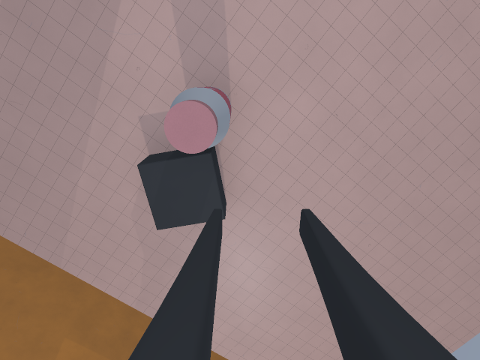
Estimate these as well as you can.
Q1. Which way must you shift to be aligned with the bottle: left or right?
A1. The side of the gripper that the bottle is on is the left.

Q2. how far do I still have to push forward to be even with the bottle
Measure in cm.
A2. The gripper's remaining advance to be level with the bottle is 5.0 cm.

Q3. You're trying to reach the box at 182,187. Move left or right?
A3. Measured against the claw, the box lies left.

Q4. How far to the left or right of where the gripper is pointing is the spot at 273,288? Measure in cm.
A4. The lateral offset of the spot at 273,288 from the gripper fingertips is 3.6 cm right.

Q5. Next target the spot at 174,40: what gripper-frame move gets the fingertips there? Measure in cm.
A5. Along the gripper's own axes, the spot at 174,40 is offset from the fingertips by 7.2 cm left, 9.0 cm up and 19.1 cm forward.

